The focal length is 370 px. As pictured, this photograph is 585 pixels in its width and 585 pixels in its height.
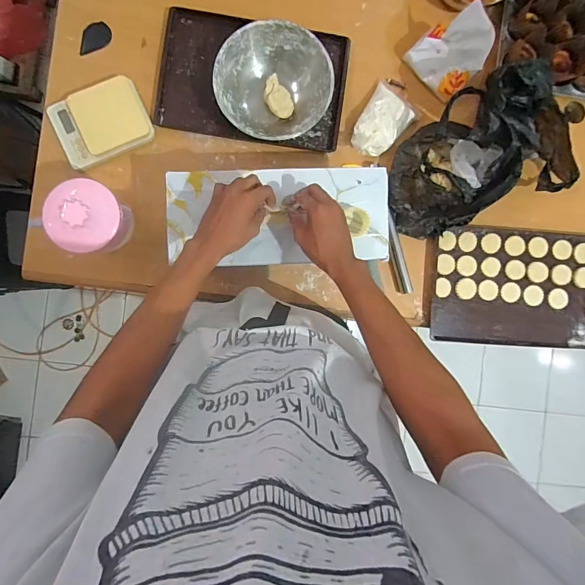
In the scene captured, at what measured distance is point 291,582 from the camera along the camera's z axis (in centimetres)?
20.3

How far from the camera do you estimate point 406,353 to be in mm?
449

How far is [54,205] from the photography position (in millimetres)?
536

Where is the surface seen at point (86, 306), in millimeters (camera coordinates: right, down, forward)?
(-830, 50, 1383)

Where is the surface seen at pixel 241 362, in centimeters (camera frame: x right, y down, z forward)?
(-5.9, 7.5, 41.2)

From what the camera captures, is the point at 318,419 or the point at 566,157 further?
the point at 566,157

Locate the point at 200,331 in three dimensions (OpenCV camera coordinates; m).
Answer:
(-0.117, 0.045, 0.448)

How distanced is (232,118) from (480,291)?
0.63 meters

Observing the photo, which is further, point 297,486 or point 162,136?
point 162,136

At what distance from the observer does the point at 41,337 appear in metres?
1.37

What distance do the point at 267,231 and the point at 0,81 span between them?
51.61 inches

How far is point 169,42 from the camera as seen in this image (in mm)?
674

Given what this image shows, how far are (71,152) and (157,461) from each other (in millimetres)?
640

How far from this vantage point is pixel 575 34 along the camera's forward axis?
73.8 cm

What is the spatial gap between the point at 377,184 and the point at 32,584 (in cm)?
61.4

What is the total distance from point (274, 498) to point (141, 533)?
8.0 centimetres

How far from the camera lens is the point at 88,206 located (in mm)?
533

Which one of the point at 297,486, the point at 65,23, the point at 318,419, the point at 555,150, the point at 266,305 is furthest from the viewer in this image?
the point at 555,150

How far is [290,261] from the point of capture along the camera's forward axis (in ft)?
2.02

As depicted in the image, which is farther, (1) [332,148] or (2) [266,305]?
(1) [332,148]

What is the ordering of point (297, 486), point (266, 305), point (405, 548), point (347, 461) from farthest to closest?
point (266, 305) → point (347, 461) → point (297, 486) → point (405, 548)

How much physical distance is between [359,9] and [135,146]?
545 mm

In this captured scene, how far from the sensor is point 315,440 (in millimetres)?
313
